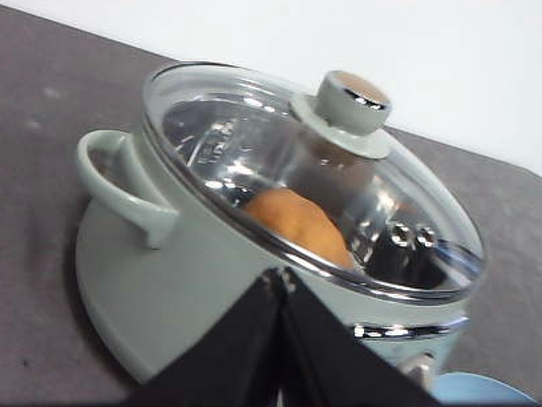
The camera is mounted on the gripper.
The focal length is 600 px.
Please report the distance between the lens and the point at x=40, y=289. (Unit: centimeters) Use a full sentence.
From where the picture was taken, the point at x=40, y=289 is about 38.9 centimeters away.
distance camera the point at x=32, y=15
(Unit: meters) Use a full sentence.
The point at x=32, y=15 is at a depth of 0.744 meters.
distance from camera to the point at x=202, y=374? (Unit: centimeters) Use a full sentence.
The estimated depth of the point at x=202, y=374 from the camera is 8.8 centimeters.
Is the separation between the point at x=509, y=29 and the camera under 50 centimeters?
No
